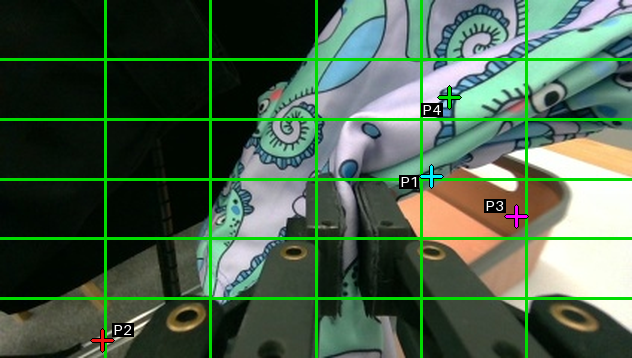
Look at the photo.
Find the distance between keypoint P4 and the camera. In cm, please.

9.5

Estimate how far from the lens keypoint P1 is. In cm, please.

11.1

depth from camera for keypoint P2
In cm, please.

112.0

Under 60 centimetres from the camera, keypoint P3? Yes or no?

Yes

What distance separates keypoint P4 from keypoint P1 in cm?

2.8

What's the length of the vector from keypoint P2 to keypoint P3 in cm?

134.5

